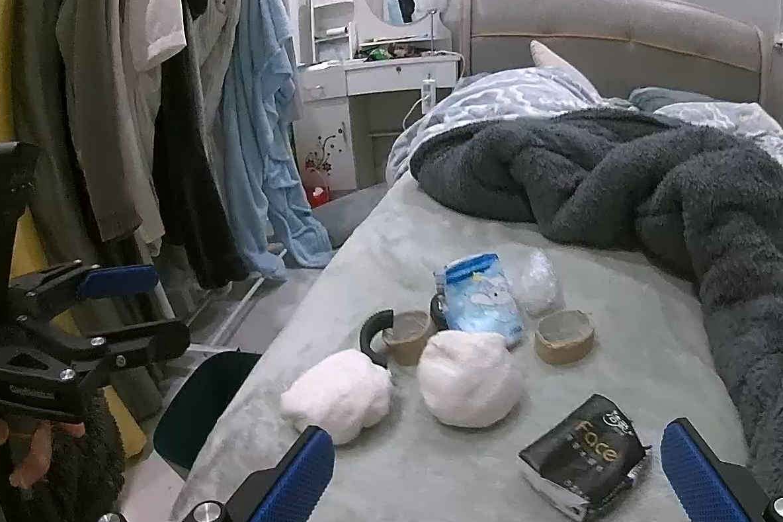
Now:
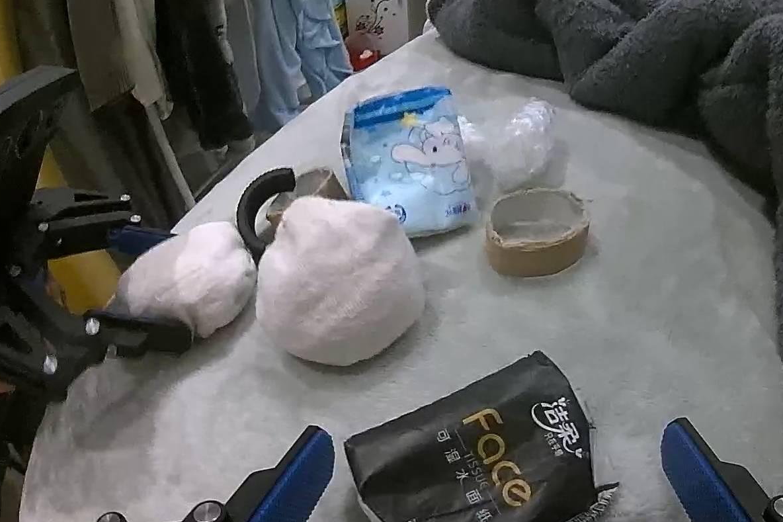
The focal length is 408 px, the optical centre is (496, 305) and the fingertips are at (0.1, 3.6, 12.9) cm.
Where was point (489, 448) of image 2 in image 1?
[591, 439]
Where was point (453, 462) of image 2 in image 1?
[577, 448]
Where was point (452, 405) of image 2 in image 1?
[566, 424]
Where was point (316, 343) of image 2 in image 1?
[478, 412]
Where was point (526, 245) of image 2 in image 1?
[566, 344]
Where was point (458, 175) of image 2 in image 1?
[512, 309]
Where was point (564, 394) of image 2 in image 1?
[614, 409]
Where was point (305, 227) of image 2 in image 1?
[461, 348]
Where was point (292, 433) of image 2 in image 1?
[470, 469]
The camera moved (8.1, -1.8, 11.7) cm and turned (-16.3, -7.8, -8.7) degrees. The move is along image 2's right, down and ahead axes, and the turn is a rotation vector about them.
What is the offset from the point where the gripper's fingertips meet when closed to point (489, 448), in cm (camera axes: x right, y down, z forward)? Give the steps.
Match in image 1: (591, 439)
Lens distortion: small
Without the rotation = (591, 439) rotated by (16.3, 7.8, 8.7) degrees = (632, 338)
Disparity in x = 632 − 489 = 143 px
Pixels from centre = 632 − 496 = 136 px
Depth = (focal length × move right − pixels from centre × move ahead) / disparity = (408 × 8.1 − 136 × 11.7) / 143 = (3304.8 − 1591.2) / 143 = 1713.6 / 143 = 12.0 cm
Right of the camera ≈ -0.2 cm
Down from the camera ≈ 4.4 cm
From the fingertips = (right, down, depth) − fingertips = (-0.2, 4.4, 12.0) − (0.1, 3.6, 12.9) = (-0.3, 0.8, -0.9) cm
If I closed now, would that point be between the fingertips? yes
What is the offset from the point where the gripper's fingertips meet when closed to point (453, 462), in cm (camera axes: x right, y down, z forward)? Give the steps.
Match in image 1: (577, 448)
Lens distortion: small
Without the rotation = (577, 448) rotated by (16.3, 7.8, 8.7) degrees = (616, 344)
Disparity in x = 616 − 453 = 163 px
Pixels from centre = 616 − 496 = 120 px
Depth = (focal length × move right − pixels from centre × move ahead) / disparity = (408 × 8.1 − 120 × 11.7) / 163 = (3304.8 − 1404) / 163 = 1900.8 / 163 = 11.7 cm
Right of the camera ≈ -1.3 cm
Down from the camera ≈ 4.8 cm
From the fingertips = (right, down, depth) − fingertips = (-1.3, 4.8, 11.7) − (0.1, 3.6, 12.9) = (-1.4, 1.2, -1.2) cm
If I closed now, would that point be between the fingertips? yes
